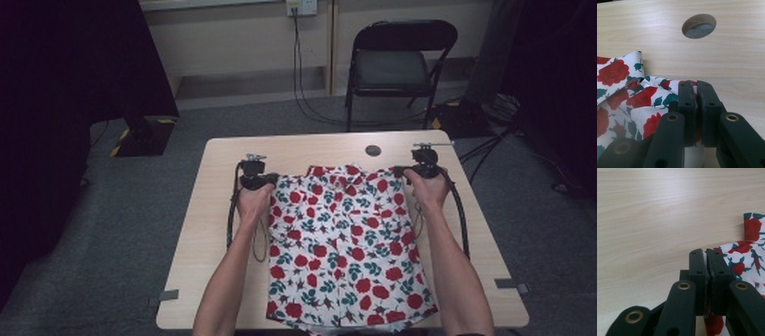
Q: Depth of the spot at [647, 233] from the viewer? Tell me briefly.
A: Estimated at 17.9 centimetres.
Q: Give me the depth of the spot at [628, 264]. Tell me briefly.
A: It's roughly 15.5 centimetres from the lens.
Q: Of the two, the spot at [689, 226] and the spot at [709, 198], which one is farther back? Tell me briefly.
A: It's the spot at [709, 198].
Q: What's the depth of the spot at [747, 192] in this frame? Tell me briefly.
A: Roughly 24.9 centimetres.
Q: From the camera, how far is the spot at [673, 226]? Tell me briefly.
A: It's about 19.0 centimetres away.
